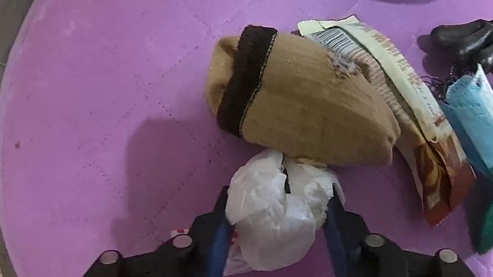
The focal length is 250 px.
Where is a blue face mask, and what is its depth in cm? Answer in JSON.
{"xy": [475, 114], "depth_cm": 12.3}
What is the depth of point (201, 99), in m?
0.149
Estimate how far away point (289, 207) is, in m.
0.095
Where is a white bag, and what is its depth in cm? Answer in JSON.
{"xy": [277, 223], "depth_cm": 9.1}
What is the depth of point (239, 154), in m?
0.143
